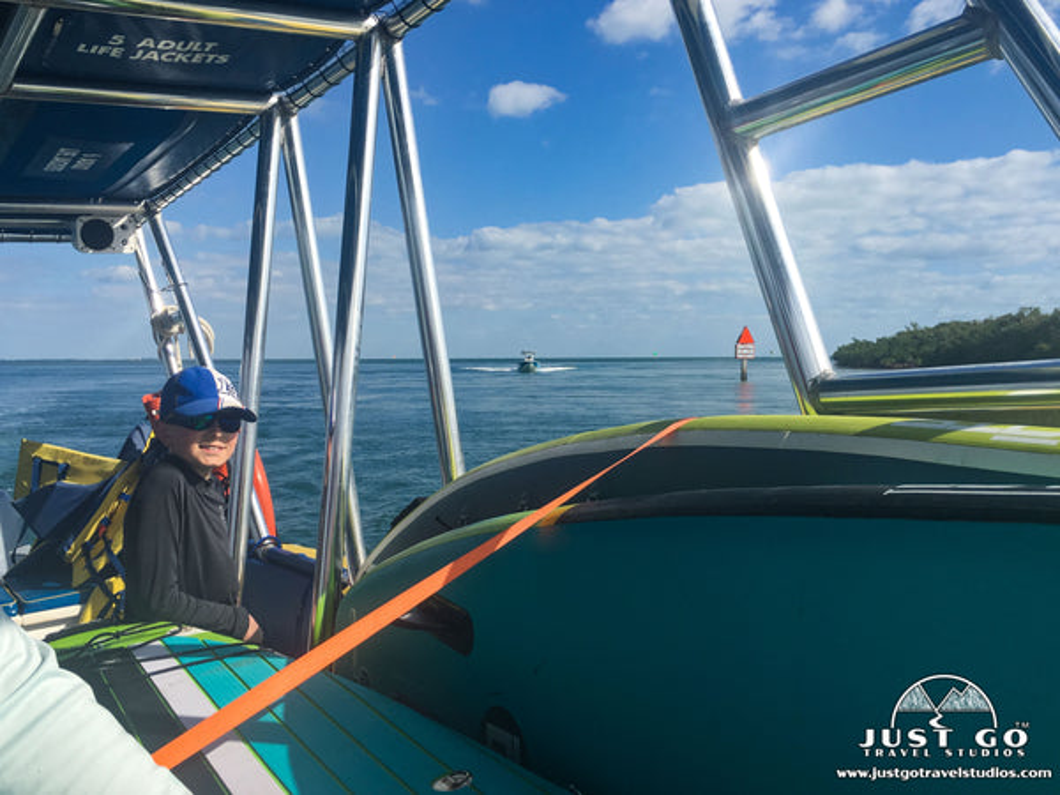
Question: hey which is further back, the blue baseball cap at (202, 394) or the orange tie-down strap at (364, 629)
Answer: the blue baseball cap

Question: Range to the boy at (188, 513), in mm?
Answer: Estimated at 2067mm.

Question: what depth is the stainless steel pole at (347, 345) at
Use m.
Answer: The depth is 2.126m.

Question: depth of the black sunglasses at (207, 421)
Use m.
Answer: That's 2.105m.

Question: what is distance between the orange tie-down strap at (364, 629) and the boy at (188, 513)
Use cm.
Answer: roughly 91.4cm

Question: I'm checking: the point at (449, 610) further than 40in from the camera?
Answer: Yes.

